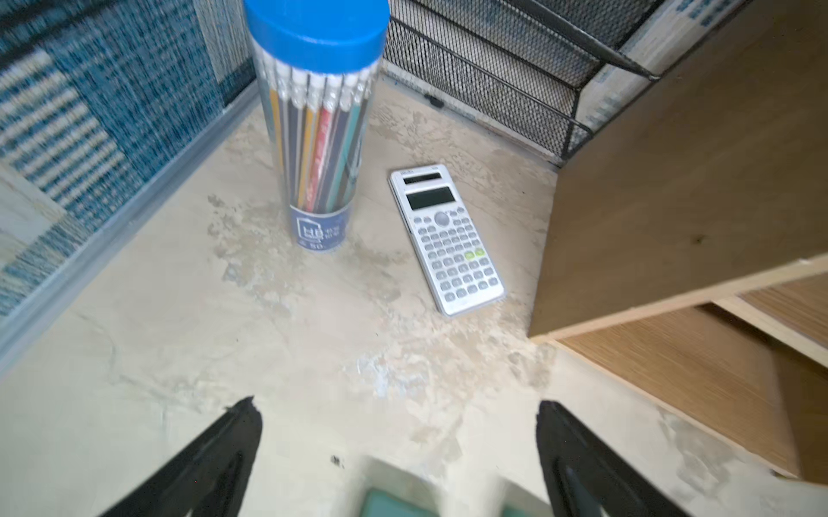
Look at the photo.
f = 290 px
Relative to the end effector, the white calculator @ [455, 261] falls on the right.
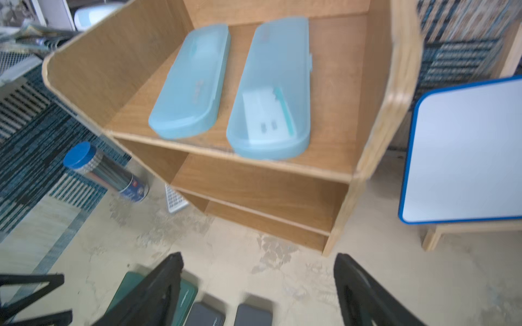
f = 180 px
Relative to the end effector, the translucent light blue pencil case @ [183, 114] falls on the left.
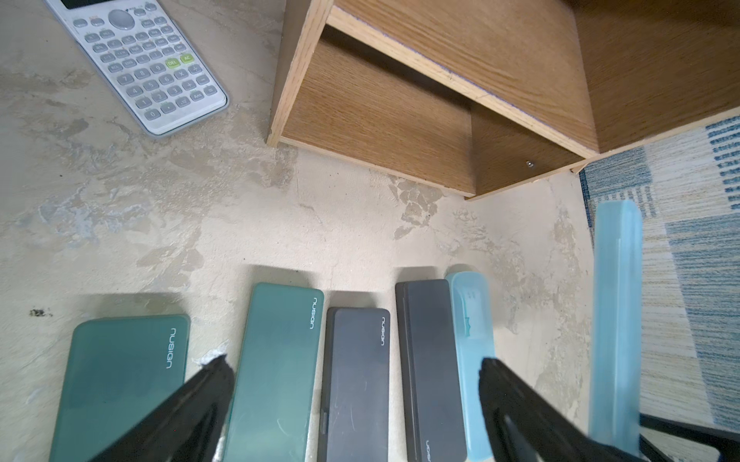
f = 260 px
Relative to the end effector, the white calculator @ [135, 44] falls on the left.
